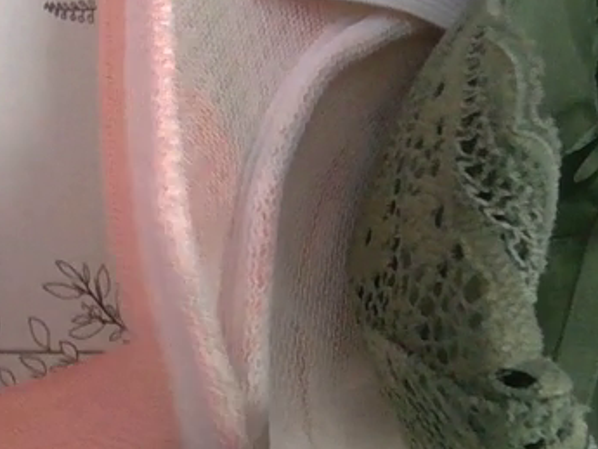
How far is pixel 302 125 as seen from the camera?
127 mm

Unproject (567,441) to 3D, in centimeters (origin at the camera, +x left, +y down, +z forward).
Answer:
(-2.7, 2.2, 8.0)

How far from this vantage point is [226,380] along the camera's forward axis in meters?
0.101

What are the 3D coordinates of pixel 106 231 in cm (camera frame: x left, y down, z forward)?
(3.2, 0.1, 12.2)

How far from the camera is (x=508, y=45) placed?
0.085 m

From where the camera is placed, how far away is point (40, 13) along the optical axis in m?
0.119

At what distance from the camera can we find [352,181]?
14.1 cm

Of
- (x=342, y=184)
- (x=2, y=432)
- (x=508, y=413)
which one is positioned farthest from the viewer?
(x=342, y=184)

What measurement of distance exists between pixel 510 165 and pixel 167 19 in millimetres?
57

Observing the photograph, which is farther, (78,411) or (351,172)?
(351,172)

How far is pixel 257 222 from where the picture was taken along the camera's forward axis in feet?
0.381

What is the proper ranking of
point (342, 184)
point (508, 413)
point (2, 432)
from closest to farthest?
point (508, 413) → point (2, 432) → point (342, 184)

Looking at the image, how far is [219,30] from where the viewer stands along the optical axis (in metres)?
0.120

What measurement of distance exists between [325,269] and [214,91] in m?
0.039

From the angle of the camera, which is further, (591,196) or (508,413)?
(591,196)

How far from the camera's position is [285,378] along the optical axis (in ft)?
0.425

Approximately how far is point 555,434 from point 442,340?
0.049 ft

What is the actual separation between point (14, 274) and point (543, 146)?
0.076 metres

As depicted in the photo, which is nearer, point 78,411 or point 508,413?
point 508,413

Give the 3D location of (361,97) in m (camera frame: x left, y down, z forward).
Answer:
(-0.011, -0.024, 0.142)

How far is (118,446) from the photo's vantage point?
0.110 metres

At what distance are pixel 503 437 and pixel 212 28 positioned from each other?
2.95 inches
